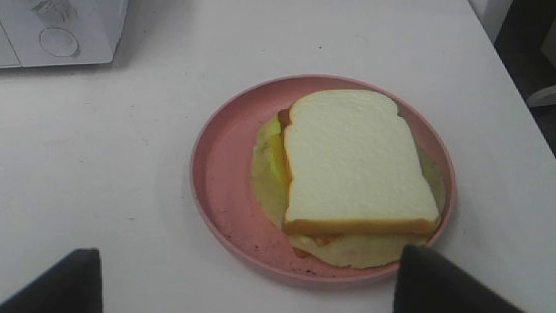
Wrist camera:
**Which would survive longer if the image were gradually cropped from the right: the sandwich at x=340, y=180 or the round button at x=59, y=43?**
the round button

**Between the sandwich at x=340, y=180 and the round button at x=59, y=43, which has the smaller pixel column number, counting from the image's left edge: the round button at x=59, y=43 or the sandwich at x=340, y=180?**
the round button

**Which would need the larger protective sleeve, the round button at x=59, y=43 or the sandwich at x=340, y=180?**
the sandwich

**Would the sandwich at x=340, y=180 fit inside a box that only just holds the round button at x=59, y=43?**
no

